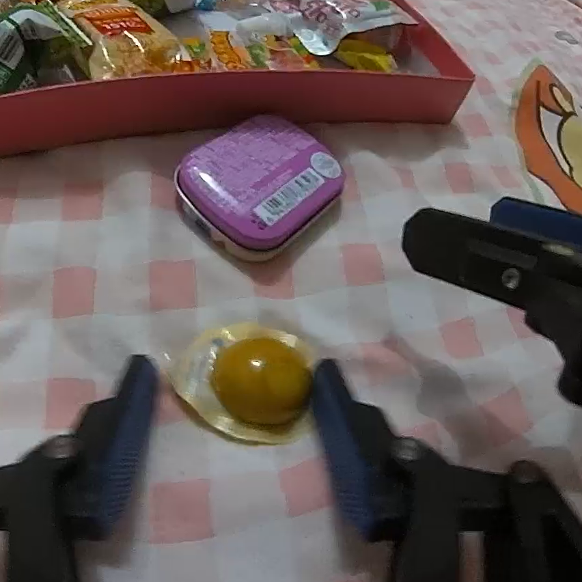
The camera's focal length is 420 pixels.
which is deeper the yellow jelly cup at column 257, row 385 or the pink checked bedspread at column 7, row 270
The pink checked bedspread is farther.
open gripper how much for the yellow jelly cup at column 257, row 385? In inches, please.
I'd put it at 1.5 in.
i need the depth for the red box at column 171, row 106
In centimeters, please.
Around 14.9 cm.
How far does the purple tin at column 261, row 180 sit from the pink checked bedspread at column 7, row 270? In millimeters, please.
I get 93 mm.
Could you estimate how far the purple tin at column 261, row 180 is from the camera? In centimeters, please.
Maybe 14.1 cm.
